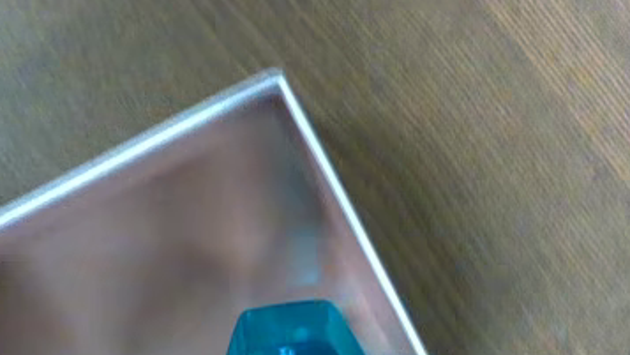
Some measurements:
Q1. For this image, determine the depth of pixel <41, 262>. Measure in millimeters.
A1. 225

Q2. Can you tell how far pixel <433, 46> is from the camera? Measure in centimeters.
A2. 26.1

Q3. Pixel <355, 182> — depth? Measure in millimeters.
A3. 255

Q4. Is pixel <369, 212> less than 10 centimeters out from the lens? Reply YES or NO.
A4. NO

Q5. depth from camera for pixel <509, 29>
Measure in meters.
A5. 0.264

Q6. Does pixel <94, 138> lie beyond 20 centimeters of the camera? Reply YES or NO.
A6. YES

